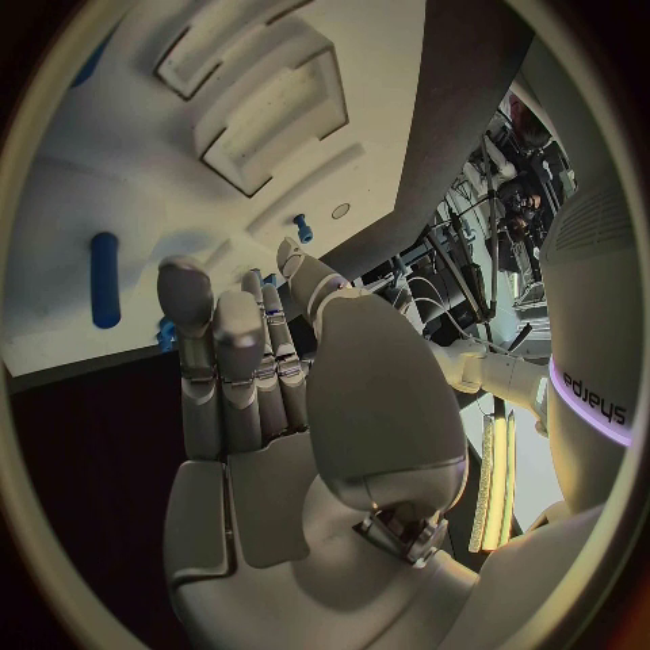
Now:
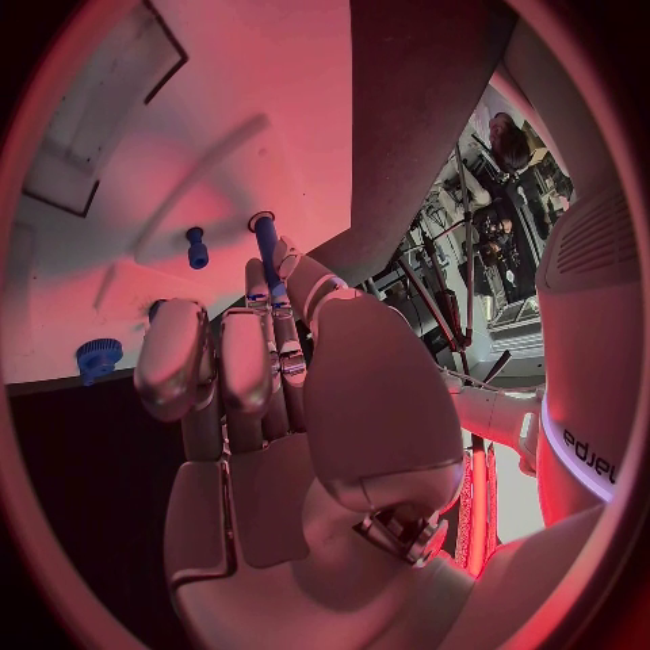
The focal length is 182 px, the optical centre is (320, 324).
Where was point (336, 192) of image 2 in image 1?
[389, 187]
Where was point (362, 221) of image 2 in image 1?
[402, 205]
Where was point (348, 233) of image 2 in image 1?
[391, 215]
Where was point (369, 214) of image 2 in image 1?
[408, 199]
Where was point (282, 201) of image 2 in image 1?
[355, 195]
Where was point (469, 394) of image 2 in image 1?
[491, 359]
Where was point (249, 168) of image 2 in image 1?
[344, 175]
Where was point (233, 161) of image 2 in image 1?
[337, 171]
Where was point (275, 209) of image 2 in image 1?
[351, 201]
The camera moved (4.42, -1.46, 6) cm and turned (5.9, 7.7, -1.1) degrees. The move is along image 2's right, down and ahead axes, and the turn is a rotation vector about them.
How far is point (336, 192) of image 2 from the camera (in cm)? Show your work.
In image 1: (389, 187)
Lens distortion: too large to triangulate
Estimated depth ≈ 15.1 cm
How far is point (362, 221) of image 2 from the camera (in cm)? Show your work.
In image 1: (402, 205)
Lens distortion: too large to triangulate
Estimated depth ≈ 22.7 cm
